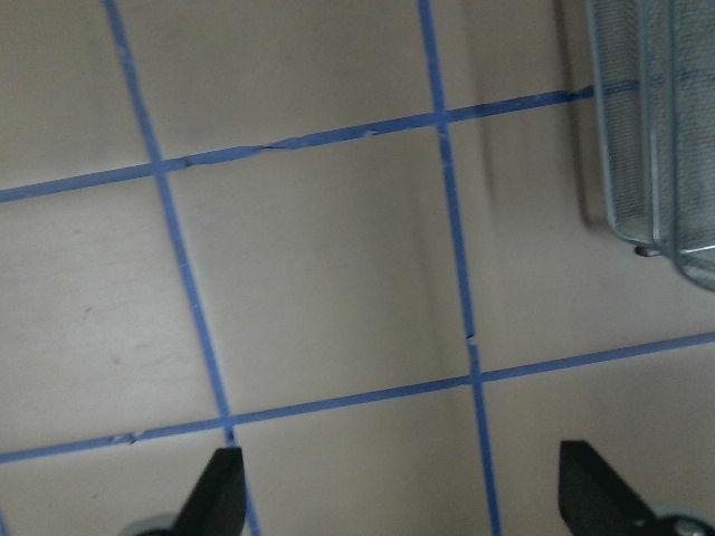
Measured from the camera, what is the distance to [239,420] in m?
0.489

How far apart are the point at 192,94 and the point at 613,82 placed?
13.44 inches

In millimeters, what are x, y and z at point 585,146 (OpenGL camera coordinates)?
(188, 100, -437)

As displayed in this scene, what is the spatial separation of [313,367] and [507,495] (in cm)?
24.0

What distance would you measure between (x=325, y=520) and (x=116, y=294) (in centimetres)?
30.1

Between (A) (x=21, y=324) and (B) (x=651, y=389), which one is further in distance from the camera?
(B) (x=651, y=389)

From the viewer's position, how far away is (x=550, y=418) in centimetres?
50.0

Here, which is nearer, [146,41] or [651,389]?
[146,41]

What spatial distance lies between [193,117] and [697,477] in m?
0.595

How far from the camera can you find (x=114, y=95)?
0.413 metres

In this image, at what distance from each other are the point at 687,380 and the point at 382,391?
0.294 m

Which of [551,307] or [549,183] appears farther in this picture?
[551,307]

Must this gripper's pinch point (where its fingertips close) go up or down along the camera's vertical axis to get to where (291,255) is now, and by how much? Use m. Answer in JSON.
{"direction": "up", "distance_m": 0.069}

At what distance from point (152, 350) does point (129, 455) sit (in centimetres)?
11.3

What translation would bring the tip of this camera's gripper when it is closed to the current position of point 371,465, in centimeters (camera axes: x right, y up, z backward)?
(-0.3, -13.6, -34.6)

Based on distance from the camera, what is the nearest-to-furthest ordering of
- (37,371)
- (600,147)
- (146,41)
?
(146,41)
(600,147)
(37,371)

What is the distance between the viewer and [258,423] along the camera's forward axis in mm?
490

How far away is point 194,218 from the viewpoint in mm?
440

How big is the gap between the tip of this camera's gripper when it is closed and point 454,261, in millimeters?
313

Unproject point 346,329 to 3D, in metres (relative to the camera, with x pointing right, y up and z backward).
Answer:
(-0.015, -0.059, -0.470)

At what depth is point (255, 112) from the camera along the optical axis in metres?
0.421

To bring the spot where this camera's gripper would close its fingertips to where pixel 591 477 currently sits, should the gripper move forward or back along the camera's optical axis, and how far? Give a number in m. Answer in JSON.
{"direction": "back", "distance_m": 0.035}

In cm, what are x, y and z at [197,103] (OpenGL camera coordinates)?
(-13.5, 13.1, -41.8)

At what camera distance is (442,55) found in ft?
1.362

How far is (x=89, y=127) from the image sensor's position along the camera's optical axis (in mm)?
419

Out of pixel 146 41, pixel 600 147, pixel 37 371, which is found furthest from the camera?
pixel 37 371

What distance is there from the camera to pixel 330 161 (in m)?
0.433
